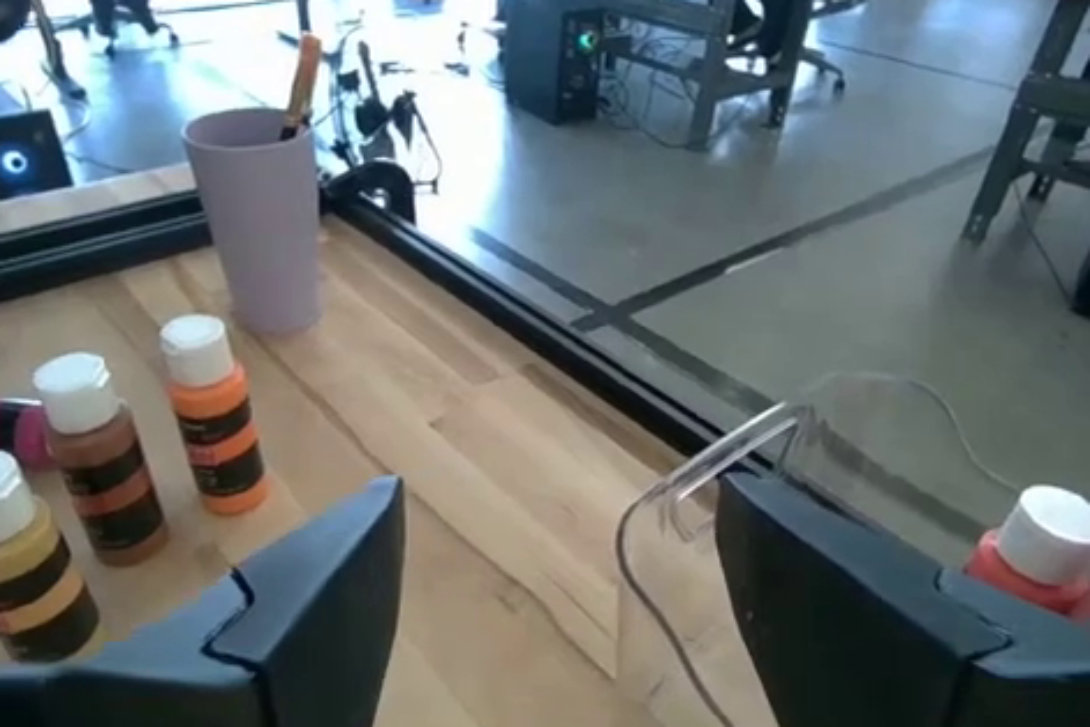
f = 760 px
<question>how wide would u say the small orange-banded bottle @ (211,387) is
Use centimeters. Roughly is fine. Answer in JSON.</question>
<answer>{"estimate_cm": 3}</answer>
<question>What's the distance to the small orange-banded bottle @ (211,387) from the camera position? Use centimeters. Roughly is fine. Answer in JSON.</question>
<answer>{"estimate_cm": 33}</answer>
